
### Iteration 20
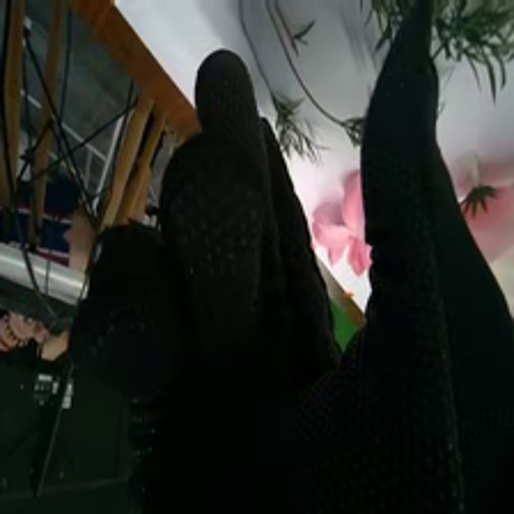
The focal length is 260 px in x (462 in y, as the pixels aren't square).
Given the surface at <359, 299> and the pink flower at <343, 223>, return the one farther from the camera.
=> The more distant is the surface at <359, 299>.
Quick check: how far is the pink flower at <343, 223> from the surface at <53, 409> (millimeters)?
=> roughly 630 mm
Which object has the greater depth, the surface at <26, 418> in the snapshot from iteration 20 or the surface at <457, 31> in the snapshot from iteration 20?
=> I think the surface at <26, 418> in the snapshot from iteration 20.
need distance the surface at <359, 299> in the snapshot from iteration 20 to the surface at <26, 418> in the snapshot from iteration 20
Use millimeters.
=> Somewhere around 654 mm.

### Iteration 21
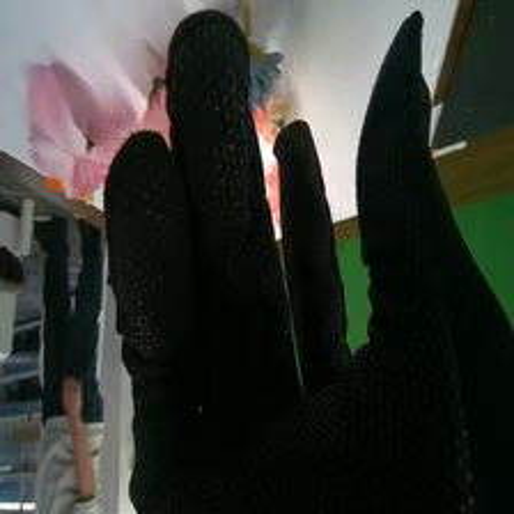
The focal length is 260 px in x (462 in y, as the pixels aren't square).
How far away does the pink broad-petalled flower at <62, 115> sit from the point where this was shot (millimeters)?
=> Roughly 160 mm from the viewpoint.
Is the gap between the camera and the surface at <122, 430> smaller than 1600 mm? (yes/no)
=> No.
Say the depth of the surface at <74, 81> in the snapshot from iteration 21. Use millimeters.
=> Around 156 mm.

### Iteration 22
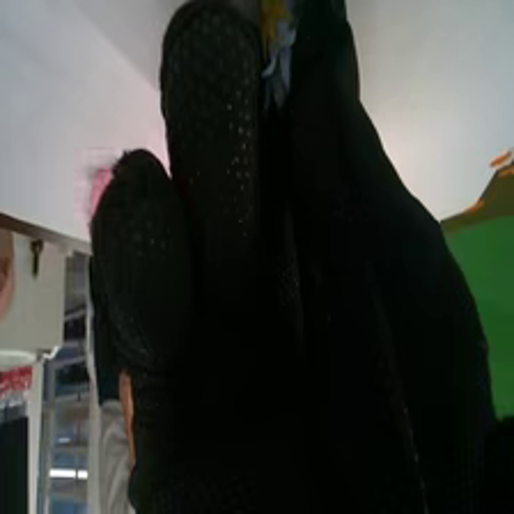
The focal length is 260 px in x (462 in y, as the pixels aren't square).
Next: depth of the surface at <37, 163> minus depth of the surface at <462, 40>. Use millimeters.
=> About 24 mm.
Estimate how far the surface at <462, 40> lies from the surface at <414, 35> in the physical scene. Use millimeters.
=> It's about 24 mm.

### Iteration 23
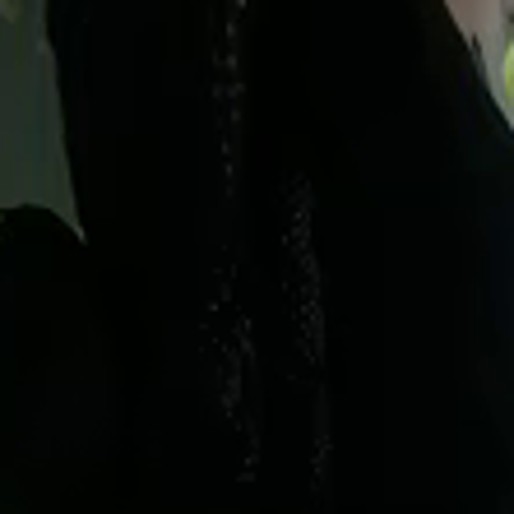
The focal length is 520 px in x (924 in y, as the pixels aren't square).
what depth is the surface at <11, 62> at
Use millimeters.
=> Estimated at 173 mm.

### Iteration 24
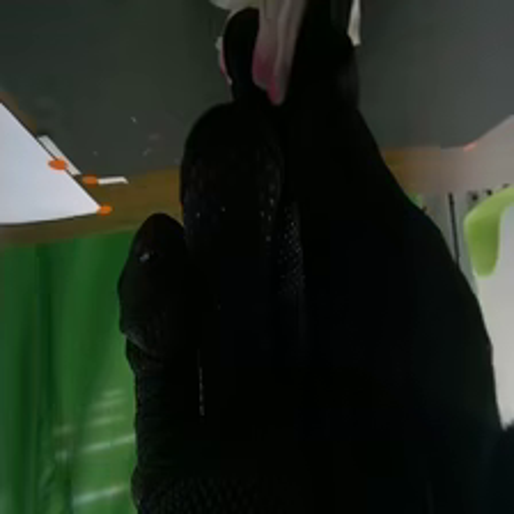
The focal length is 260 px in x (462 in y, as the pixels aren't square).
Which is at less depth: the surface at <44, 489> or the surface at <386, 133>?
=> It's the surface at <386, 133>.

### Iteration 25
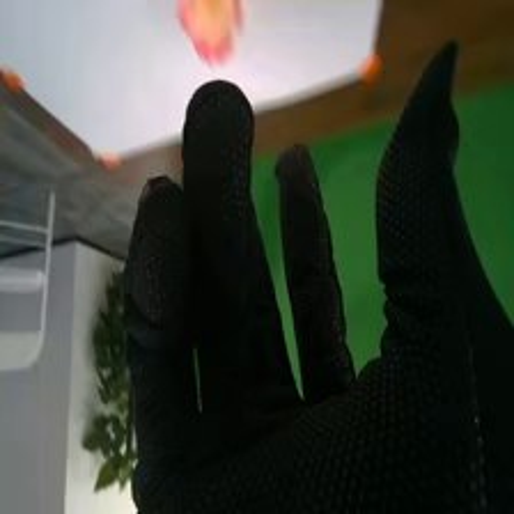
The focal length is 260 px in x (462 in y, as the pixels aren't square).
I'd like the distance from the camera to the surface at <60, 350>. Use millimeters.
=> It's roughly 2375 mm from the lens.
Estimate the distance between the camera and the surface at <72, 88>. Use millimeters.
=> 224 mm or so.
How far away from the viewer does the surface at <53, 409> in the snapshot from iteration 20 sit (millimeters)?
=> It's about 538 mm away.
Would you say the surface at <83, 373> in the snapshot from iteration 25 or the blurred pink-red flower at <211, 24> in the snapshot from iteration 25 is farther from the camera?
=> I'd go with the surface at <83, 373> in the snapshot from iteration 25.
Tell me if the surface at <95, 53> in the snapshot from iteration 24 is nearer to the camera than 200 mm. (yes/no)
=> Yes.
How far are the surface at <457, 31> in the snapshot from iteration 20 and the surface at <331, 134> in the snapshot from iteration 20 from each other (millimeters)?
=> The distance is about 66 mm.
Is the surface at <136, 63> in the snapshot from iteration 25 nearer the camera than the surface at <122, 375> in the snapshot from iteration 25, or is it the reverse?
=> The surface at <136, 63> in the snapshot from iteration 25 is closer to the camera.
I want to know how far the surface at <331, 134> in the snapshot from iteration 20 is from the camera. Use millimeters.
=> Roughly 163 mm.
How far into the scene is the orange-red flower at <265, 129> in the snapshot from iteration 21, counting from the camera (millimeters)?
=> The camera is 190 mm from the orange-red flower at <265, 129> in the snapshot from iteration 21.
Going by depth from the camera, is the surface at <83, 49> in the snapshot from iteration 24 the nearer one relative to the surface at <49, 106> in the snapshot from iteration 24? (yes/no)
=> Yes.
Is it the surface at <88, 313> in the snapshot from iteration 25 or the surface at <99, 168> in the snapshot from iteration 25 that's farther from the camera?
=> It would be the surface at <88, 313> in the snapshot from iteration 25.
